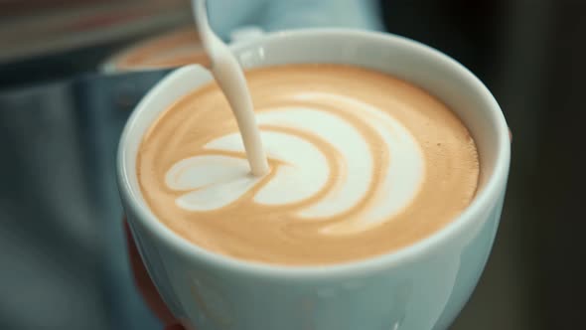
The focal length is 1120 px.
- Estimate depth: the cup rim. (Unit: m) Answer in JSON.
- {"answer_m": 0.279}
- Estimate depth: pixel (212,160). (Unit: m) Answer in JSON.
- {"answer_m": 0.341}
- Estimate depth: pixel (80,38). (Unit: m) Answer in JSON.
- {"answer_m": 0.260}
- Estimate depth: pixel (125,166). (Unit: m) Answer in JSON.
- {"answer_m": 0.325}
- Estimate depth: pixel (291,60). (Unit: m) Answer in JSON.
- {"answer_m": 0.381}
